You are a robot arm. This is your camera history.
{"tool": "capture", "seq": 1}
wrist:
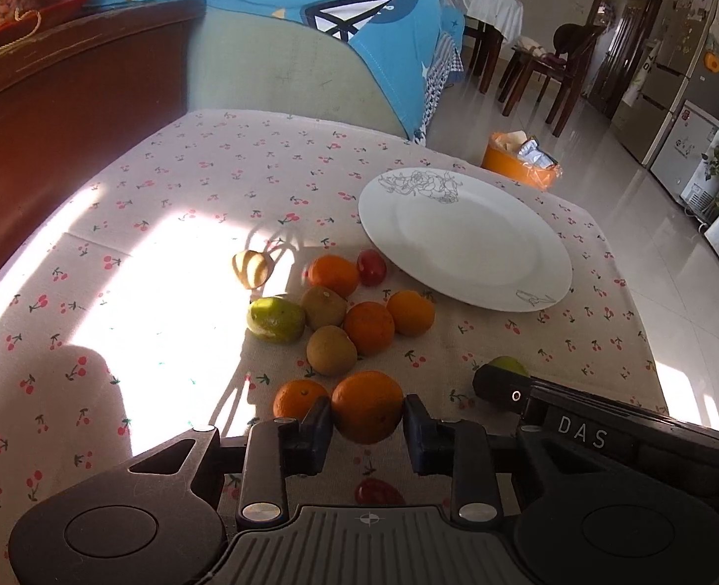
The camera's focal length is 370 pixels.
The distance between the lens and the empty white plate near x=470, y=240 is 31.9 cm.
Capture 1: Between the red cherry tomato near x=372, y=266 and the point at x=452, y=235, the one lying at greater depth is the point at x=452, y=235.
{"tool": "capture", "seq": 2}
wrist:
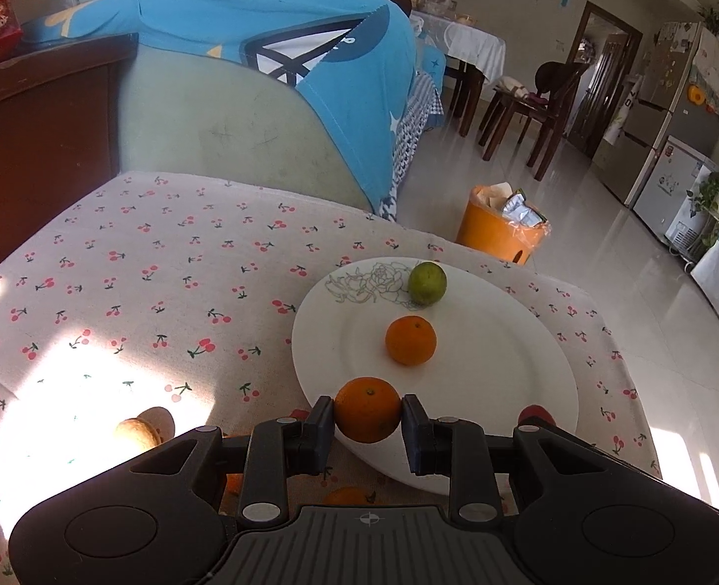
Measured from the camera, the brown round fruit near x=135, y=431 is 14.3 cm away.
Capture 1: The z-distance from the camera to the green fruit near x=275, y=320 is 20.5 cm.
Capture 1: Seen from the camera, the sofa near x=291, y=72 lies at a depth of 39.6 cm.
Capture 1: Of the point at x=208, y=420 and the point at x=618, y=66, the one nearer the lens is the point at x=208, y=420.
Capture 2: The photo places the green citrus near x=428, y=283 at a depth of 26.8 cm.
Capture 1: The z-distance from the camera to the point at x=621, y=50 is 303.5 cm.
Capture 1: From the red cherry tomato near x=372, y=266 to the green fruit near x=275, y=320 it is 8.4 cm.
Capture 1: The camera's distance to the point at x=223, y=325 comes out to 21.8 cm.
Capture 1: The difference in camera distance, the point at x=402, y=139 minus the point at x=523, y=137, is -39.9 cm.
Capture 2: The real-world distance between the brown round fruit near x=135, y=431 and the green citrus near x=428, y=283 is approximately 21.2 cm.
